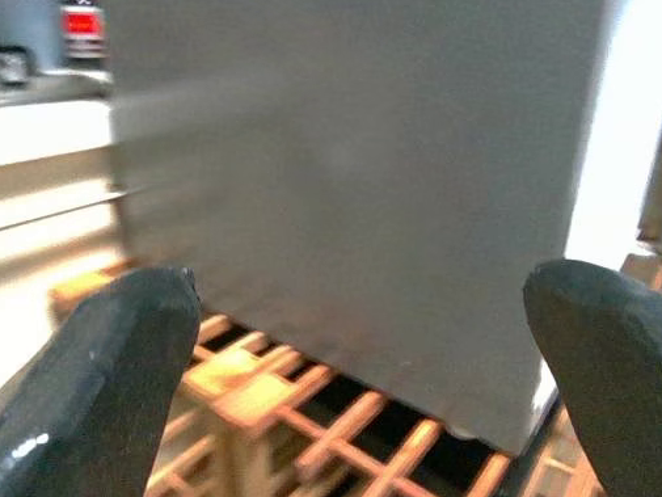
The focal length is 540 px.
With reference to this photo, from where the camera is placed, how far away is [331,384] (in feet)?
1.295

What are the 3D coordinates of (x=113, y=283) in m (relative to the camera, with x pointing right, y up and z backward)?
(-0.033, -0.005, -0.080)

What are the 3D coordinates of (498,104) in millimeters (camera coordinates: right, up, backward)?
(79, 68, -248)

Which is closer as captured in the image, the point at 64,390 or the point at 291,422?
the point at 64,390

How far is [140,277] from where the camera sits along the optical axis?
84mm

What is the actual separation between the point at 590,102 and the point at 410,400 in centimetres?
21.4

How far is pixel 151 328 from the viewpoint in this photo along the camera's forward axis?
76 millimetres

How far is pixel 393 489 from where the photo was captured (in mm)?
310

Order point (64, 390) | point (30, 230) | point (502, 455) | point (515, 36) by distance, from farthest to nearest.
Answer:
point (30, 230) → point (502, 455) → point (515, 36) → point (64, 390)

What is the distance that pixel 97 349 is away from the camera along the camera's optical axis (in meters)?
0.065

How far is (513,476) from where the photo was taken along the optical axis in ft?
1.068

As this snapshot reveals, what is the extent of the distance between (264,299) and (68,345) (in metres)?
0.343

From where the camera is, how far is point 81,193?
469 millimetres

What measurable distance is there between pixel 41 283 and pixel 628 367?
491 millimetres

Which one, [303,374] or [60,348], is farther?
[303,374]

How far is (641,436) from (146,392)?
0.067 metres

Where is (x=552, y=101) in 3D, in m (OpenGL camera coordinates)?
(0.099, 0.065, -0.234)

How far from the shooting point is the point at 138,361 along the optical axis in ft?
0.236

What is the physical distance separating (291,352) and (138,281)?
0.327 m

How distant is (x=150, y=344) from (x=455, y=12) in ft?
0.741

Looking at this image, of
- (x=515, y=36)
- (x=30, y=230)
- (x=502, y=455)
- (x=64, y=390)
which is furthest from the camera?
(x=30, y=230)

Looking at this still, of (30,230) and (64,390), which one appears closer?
(64,390)

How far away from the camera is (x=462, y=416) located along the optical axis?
330mm
